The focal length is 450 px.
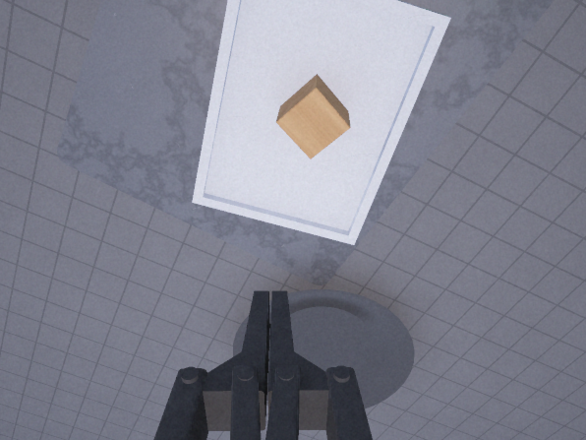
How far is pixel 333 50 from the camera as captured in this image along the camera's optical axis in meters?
0.32

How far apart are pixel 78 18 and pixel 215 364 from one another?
35.9cm

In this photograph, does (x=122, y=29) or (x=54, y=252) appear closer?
(x=122, y=29)

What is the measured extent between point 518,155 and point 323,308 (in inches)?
8.66

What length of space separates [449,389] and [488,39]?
36.7 cm

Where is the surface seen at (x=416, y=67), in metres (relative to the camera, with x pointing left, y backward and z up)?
(-0.086, -0.317, 0.107)

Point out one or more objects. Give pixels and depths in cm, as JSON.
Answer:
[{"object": "block", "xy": [314, 117], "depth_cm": 30.6}, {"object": "tray", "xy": [274, 64], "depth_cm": 32.5}, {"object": "plate", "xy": [348, 339], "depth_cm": 46.3}]

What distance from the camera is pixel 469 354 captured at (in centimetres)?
47.1

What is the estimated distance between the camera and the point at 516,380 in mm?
487

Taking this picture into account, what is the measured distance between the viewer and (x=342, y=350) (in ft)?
1.55

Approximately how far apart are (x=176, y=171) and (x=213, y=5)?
0.13 m

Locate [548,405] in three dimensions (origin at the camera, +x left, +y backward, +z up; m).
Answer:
(-0.287, -0.505, -0.208)

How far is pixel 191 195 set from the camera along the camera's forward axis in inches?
15.33

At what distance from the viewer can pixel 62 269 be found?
0.44 m

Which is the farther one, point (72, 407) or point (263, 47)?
point (72, 407)

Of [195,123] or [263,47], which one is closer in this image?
[263,47]

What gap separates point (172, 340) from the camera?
1.594 feet

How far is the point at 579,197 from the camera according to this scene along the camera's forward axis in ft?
1.21
